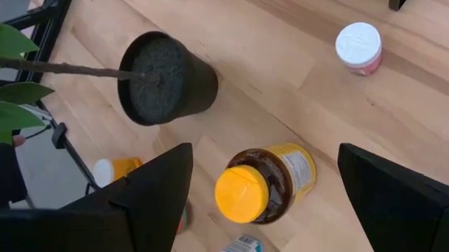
Question: If you stretched a string from the black plant pot at <174, 96> straight to the white bottle cap at <357, 41>, how long would it be?
Answer: ~8 inches.

Question: Would you mind estimating how wide the yellow cap at <241, 187> is?
Answer: ~2 inches.

Question: What's the range from the camera to the yellow cap at <241, 187>?
Answer: ~9 inches.

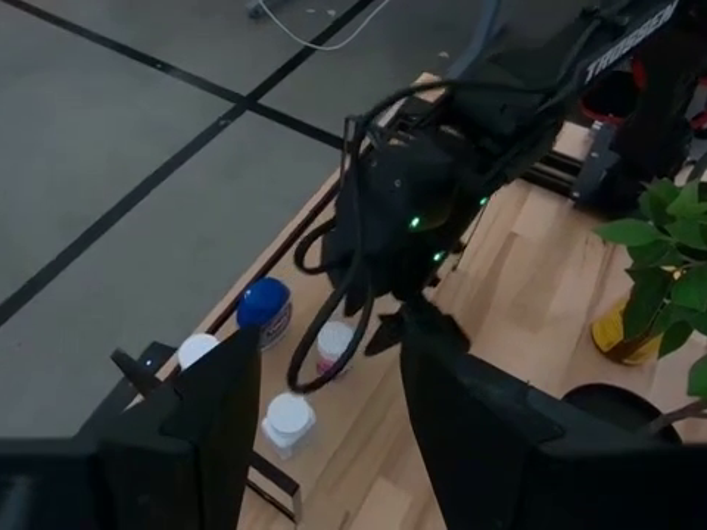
Question: If you stretched a string from the plant at <693, 240> straight to the white bottle at <289, 414>, how long would it be?
Answer: ~13 inches.

Question: What's the range from the camera to the plant?
Answer: ~10 inches.

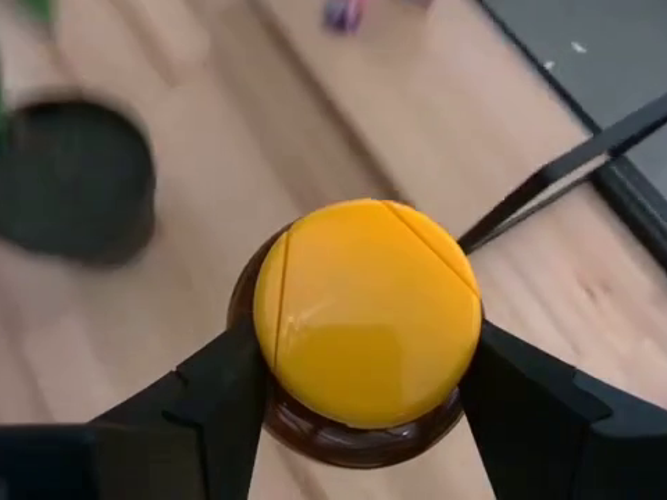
Question: What's the range from the camera to the yellow cap?
Answer: ~4 inches.

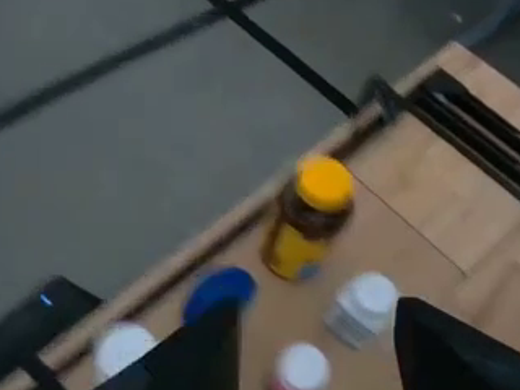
Question: What's the range from the camera to the white bottle at <359, 317>?
Answer: ~18 inches.

